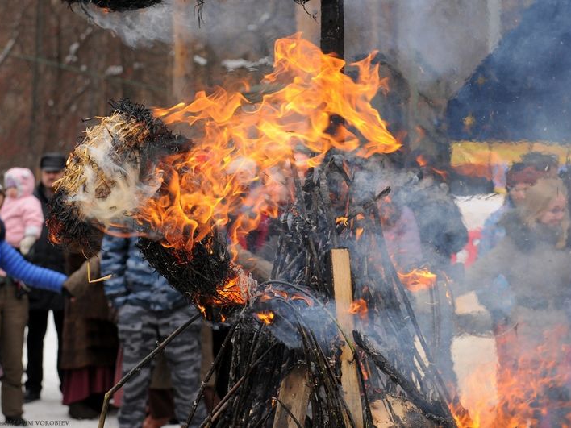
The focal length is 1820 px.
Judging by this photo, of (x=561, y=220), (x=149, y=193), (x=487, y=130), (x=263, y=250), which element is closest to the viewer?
(x=149, y=193)

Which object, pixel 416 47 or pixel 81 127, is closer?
pixel 416 47

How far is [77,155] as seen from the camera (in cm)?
647

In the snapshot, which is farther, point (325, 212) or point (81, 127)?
point (81, 127)

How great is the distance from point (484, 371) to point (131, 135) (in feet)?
15.5

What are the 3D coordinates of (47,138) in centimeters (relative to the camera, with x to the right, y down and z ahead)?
(-457, -146, 3495)

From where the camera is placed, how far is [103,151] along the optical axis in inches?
250

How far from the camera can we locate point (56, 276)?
12.5 meters

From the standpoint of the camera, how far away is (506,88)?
13710mm

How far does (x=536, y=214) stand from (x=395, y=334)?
5.12 m

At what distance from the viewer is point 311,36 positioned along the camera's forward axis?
1611 centimetres

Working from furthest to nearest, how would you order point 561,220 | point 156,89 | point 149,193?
point 156,89, point 561,220, point 149,193

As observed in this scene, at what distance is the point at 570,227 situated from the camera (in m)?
11.8

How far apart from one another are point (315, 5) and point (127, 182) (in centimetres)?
1079

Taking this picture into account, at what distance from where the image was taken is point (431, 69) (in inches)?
513

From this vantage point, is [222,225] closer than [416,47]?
Yes

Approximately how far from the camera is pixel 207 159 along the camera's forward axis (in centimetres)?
686

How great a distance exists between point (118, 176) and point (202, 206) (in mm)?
404

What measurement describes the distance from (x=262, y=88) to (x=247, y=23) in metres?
1.58

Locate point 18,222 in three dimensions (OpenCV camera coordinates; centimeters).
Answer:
(-233, 7, 1580)

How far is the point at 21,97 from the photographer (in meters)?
37.6

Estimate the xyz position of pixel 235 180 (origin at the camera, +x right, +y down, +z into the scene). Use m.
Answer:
(-0.19, -0.13, 6.98)

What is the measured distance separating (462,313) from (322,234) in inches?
186
